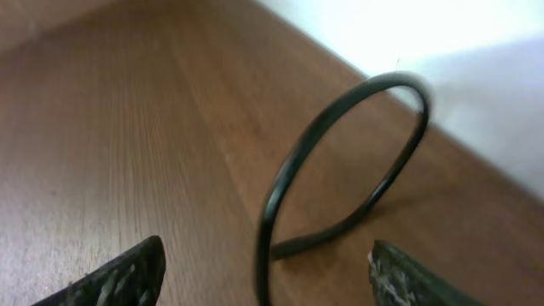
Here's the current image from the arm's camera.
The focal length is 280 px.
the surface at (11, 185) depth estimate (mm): 300
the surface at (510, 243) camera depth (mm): 149
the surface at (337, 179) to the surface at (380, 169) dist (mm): 31
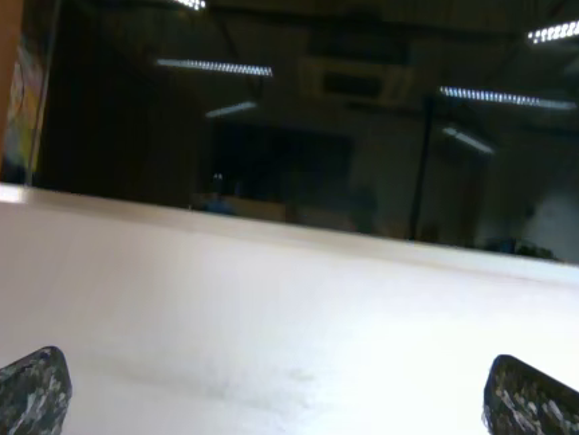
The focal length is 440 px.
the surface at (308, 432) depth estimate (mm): 632
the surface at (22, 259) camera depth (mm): 693
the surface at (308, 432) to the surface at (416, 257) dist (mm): 301
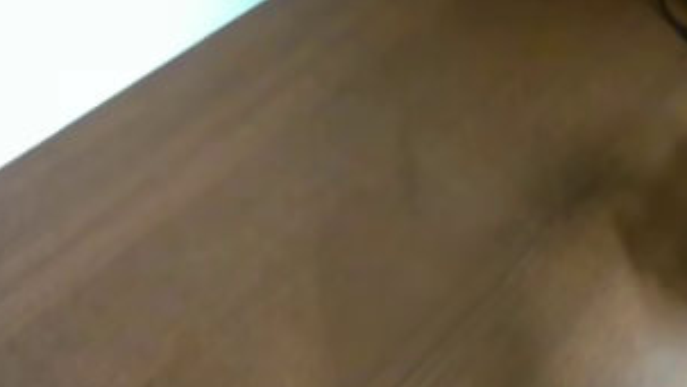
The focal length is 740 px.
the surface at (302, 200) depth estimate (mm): 675
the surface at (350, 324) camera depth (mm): 596
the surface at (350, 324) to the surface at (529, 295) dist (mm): 148
